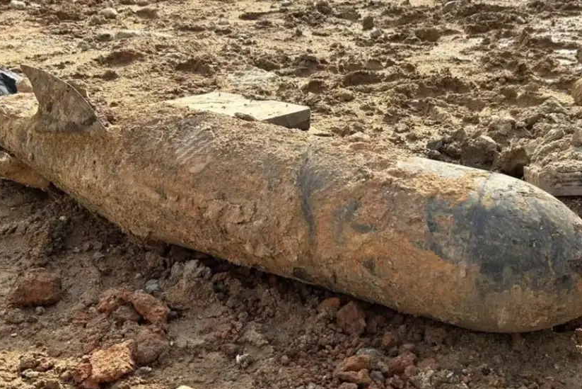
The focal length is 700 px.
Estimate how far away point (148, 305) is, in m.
3.389
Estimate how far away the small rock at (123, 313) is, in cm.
337.9
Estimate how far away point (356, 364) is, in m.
2.959
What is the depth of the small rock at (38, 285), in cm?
356.2
